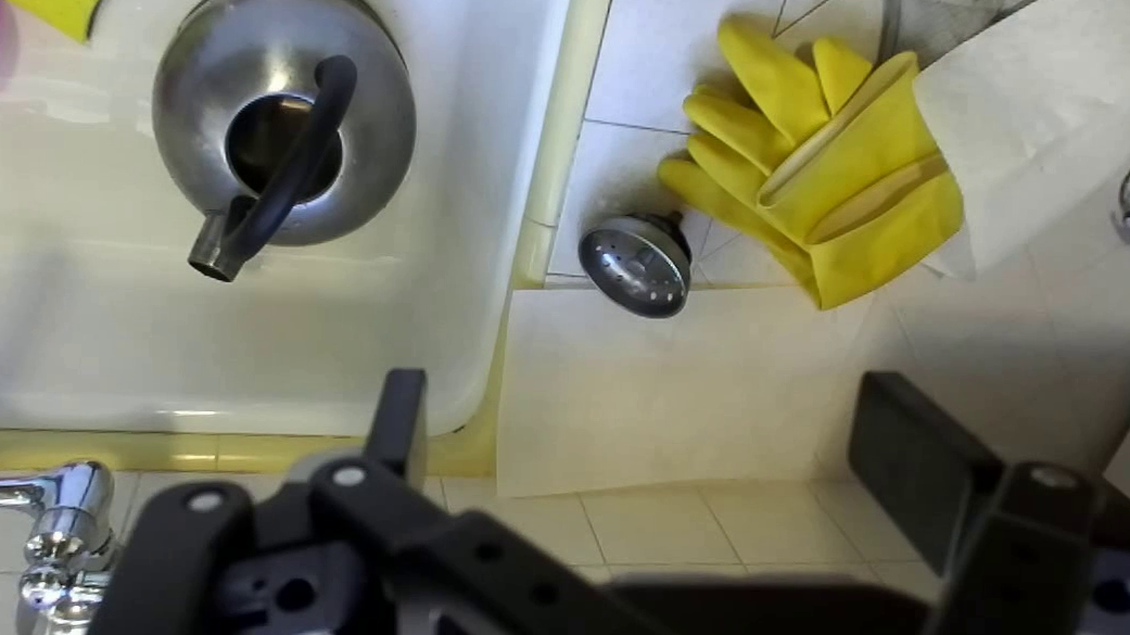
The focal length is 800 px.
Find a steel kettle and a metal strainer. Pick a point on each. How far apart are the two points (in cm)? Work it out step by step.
Steel kettle: pixel (251, 89), depth ≈ 52.1 cm
Metal strainer: pixel (633, 250), depth ≈ 51.8 cm
Gap across the image ≈ 27.1 cm
Depth gap = 52.1 - 51.8 = 0.3 cm
Total distance = √(gap across the image² + depth gap²) = √(27.1² + 0.3²) = 27.1 cm
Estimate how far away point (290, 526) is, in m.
0.111
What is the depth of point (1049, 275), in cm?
62.4
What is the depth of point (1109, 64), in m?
0.467
